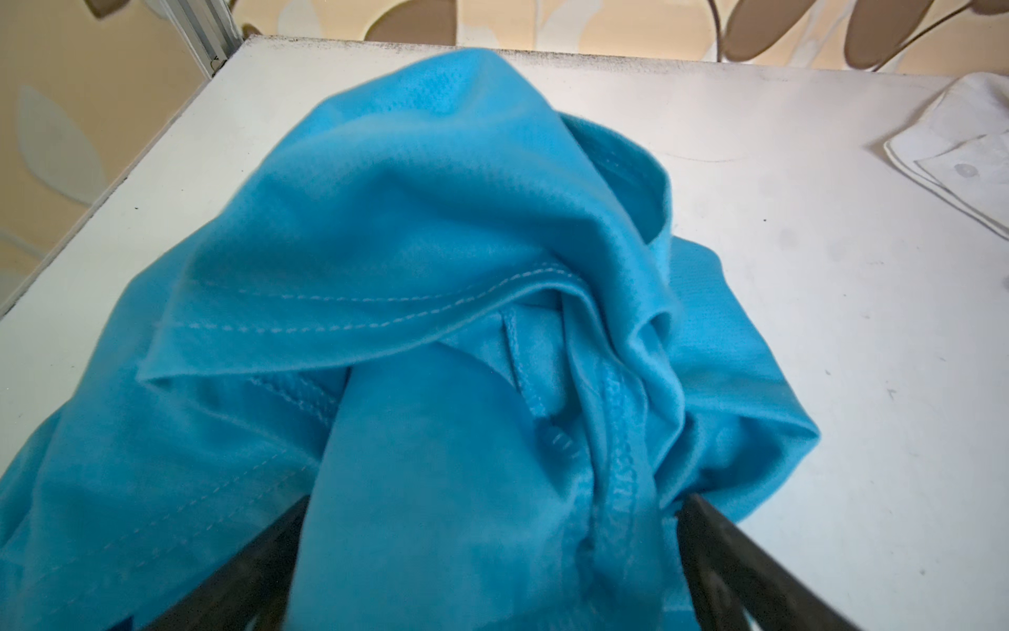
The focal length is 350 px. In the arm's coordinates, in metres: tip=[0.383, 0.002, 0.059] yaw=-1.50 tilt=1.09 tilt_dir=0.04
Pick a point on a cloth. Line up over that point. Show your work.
Cloth: pixel (478, 266)
Spot straight below the gripper: (500, 517)
Offset right in the picture ≈ -0.007 m
Offset up in the picture ≈ 0.044 m
Picture right, in the arm's axes = (cos(yaw), sin(yaw)) = (cos(-1.50), sin(-1.50)) = (0.071, -0.997)
Picture up, in the arm's axes = (-sin(yaw), cos(yaw)) = (0.997, 0.071)
Move = offset right × picture right + offset up × picture up = -0.007 × (0.071, -0.997) + 0.044 × (0.997, 0.071) = (0.043, 0.010) m
New position = tip + move = (0.383, 0.002) + (0.043, 0.010) = (0.426, 0.012) m
Length of the move = √(0.043² + 0.010²) = 0.044 m
Already lined up (within 0.02 m)? 0.044 ≥ 0.02, so no
